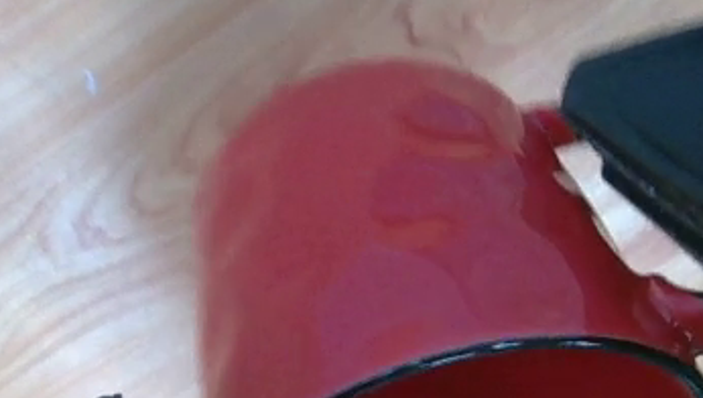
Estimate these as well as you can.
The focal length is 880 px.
**The spot at (322, 137) to the spot at (586, 386), how far in centimetres?**
7.6 centimetres

**What distance is the spot at (387, 230) from the camera at in centimetres?**
14.0 centimetres

**Estimate how far the spot at (472, 384) lies from the spot at (387, 230) in the physical scene. (in centimetres)**
7.0 centimetres

